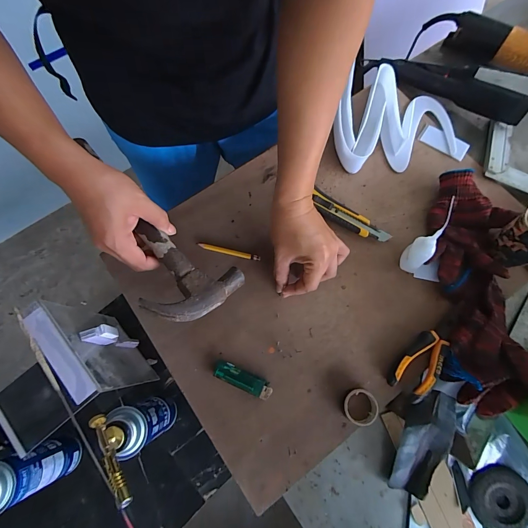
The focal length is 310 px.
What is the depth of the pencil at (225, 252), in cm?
47.4
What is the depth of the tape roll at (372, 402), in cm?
40.3
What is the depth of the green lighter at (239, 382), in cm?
41.6
